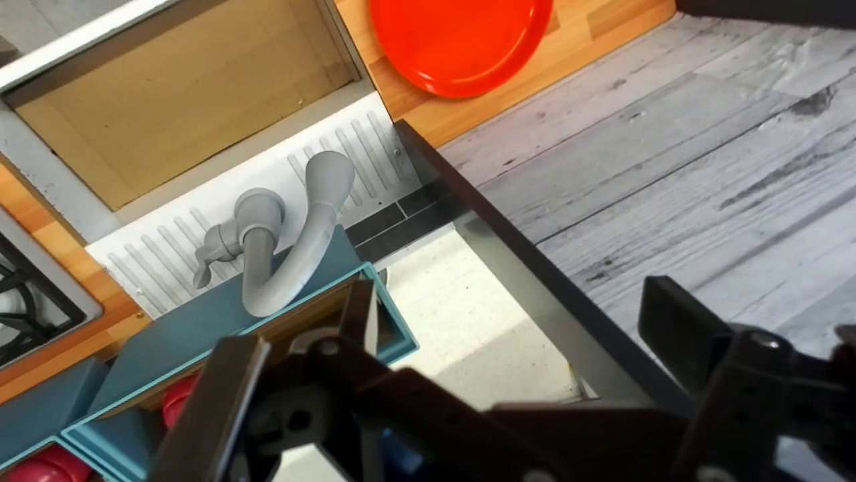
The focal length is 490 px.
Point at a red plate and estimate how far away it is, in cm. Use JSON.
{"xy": [459, 44], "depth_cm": 46.0}
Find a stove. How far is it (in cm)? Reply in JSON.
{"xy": [45, 303], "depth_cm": 47.8}
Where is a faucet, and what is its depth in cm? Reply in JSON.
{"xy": [245, 235], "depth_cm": 41.6}
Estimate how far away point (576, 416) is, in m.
0.093
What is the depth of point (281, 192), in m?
0.485
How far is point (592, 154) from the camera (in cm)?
38.3
